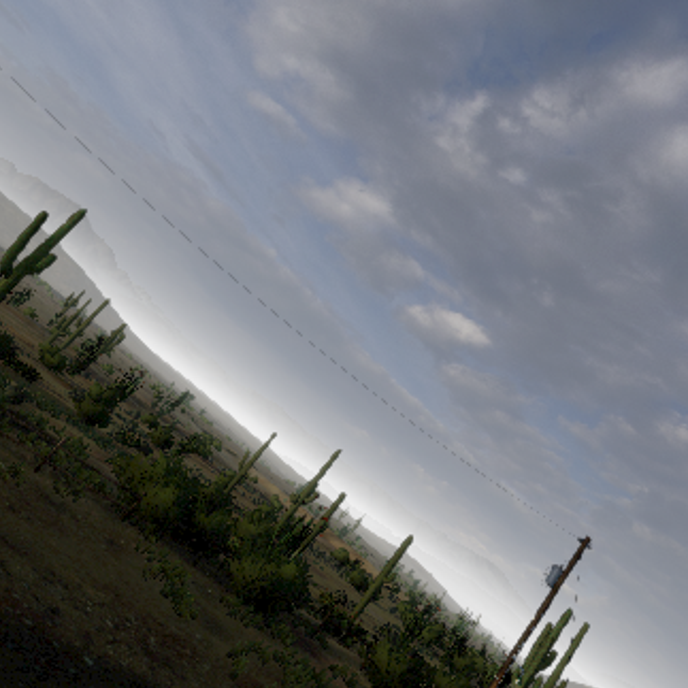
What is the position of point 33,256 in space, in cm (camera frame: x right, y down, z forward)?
(-1323, -377, 3303)

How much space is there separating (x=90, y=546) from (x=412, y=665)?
11.1 metres

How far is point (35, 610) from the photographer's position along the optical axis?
1072 cm

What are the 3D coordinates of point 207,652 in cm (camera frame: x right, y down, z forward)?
(-268, 641, 1471)

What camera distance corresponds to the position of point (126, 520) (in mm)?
19759

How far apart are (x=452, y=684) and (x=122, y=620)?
15.1 metres

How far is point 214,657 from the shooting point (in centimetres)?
1478

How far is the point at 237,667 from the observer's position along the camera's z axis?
1433 centimetres

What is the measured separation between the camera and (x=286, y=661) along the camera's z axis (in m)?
18.0

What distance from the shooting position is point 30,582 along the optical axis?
1171cm

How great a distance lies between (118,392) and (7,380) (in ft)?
110

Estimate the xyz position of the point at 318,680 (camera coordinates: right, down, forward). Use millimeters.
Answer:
(-554, 8923, 18266)

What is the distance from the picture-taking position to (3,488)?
15.2 m

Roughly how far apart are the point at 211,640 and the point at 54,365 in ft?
161

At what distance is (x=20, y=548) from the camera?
1286cm

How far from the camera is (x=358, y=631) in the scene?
2636 cm

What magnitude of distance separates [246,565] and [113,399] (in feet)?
151
